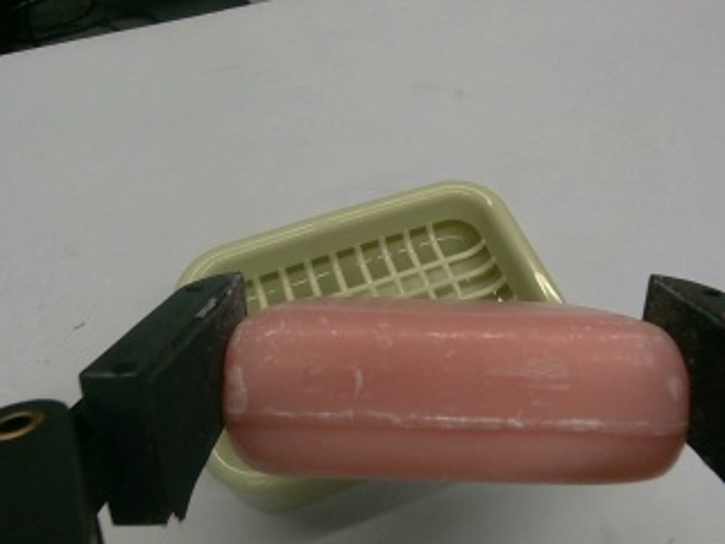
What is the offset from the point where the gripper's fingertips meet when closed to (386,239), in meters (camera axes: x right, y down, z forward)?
(-0.008, -0.020, 0.075)

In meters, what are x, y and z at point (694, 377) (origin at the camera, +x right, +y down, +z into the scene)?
(0.053, 0.017, 0.074)

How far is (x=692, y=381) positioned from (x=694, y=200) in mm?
183

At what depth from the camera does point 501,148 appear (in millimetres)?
239

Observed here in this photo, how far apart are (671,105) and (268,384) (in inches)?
10.68

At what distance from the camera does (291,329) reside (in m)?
0.079

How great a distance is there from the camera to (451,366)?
74 millimetres

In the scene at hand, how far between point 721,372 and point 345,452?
57 millimetres

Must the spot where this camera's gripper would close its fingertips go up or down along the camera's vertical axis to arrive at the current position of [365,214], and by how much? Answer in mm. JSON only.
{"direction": "up", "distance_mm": 29}

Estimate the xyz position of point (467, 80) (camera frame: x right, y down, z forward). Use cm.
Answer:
(5.8, -10.5, 26.5)

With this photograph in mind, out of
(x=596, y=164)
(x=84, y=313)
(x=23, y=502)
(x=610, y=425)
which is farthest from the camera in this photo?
(x=596, y=164)

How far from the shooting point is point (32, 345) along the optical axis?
196 mm

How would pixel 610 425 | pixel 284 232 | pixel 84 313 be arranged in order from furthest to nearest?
pixel 84 313 → pixel 284 232 → pixel 610 425

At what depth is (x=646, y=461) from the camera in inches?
2.85

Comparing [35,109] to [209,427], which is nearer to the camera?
[209,427]

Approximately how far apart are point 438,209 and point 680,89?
0.585 ft

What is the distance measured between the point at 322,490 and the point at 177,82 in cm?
22.4

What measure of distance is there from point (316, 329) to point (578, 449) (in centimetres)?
4.4

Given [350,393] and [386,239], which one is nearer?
[350,393]

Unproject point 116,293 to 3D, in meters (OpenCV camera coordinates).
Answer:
(-0.099, 0.009, 0.206)

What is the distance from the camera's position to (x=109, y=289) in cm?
20.7

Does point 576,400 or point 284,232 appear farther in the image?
point 284,232

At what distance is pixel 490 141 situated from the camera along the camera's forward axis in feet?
0.791

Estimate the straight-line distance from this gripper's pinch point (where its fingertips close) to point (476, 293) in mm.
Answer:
70

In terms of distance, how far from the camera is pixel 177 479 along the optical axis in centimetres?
6.8

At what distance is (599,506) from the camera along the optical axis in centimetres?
15.6

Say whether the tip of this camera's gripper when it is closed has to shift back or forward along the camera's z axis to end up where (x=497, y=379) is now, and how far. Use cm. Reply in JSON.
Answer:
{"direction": "back", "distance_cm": 4.0}
